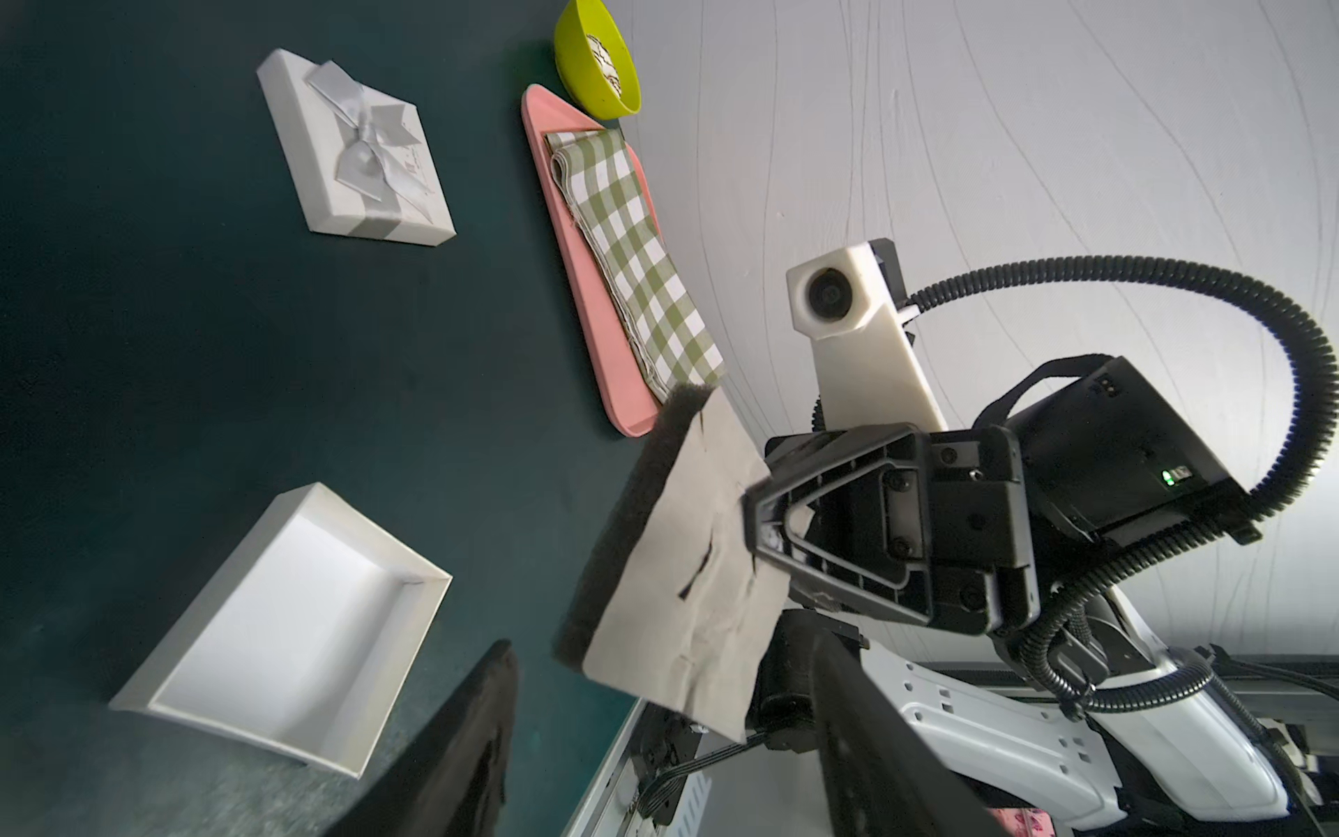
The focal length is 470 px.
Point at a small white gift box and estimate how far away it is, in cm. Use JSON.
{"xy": [351, 134], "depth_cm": 22.8}
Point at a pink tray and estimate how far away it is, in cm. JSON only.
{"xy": [630, 402], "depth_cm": 44.6}
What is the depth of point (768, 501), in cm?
13.3
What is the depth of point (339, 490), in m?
0.209
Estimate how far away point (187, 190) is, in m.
0.184
